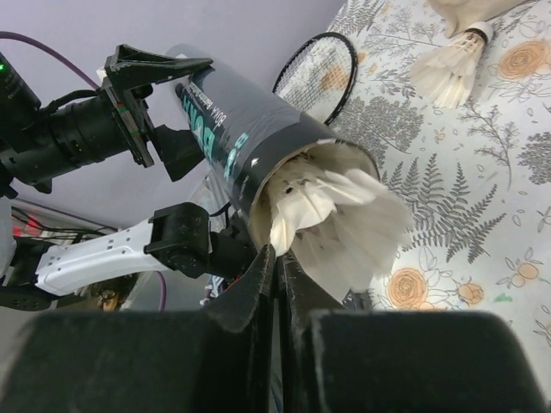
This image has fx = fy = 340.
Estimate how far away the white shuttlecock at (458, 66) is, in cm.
32.0
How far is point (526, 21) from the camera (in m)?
0.319
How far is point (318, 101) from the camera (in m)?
0.537
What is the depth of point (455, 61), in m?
0.306
